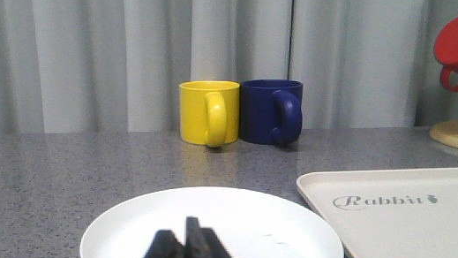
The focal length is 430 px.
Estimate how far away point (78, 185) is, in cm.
46.8
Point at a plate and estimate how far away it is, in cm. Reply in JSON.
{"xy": [284, 246], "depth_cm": 33.0}
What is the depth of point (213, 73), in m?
0.67
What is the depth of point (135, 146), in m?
0.61
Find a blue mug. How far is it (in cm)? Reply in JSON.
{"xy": [271, 102], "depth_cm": 58.5}
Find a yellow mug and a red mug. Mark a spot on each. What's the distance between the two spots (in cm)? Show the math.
Yellow mug: pixel (208, 102), depth: about 57.2 cm
Red mug: pixel (449, 45), depth: about 54.5 cm
Offset across the image: about 30.6 cm
Depth offset = 57.2 - 54.5 = 2.7 cm
Distance = sqrt(offset across the image^2 + depth offset^2) = sqrt(30.6^2 + 2.7^2) = 30.7 cm
